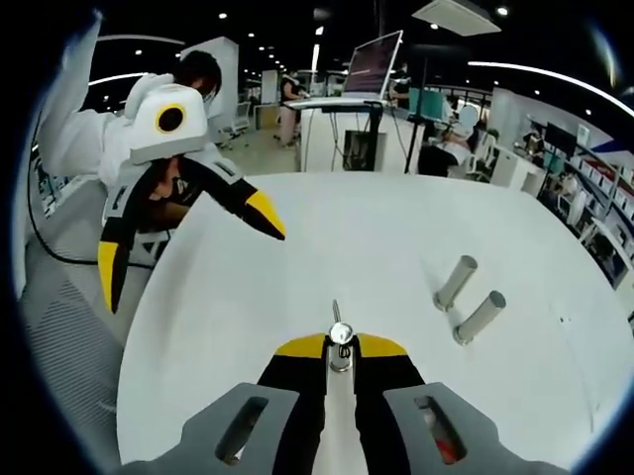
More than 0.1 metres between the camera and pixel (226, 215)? Yes
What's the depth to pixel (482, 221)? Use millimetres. I'd estimate 350 millimetres.
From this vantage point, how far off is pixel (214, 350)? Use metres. 0.150 metres, roughly.
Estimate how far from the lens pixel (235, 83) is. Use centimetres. Looks like 323.0 centimetres.
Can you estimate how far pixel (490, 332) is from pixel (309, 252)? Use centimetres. About 24.0 centimetres apart.
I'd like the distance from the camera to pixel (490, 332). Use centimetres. It's roughly 16.6 centimetres from the lens.
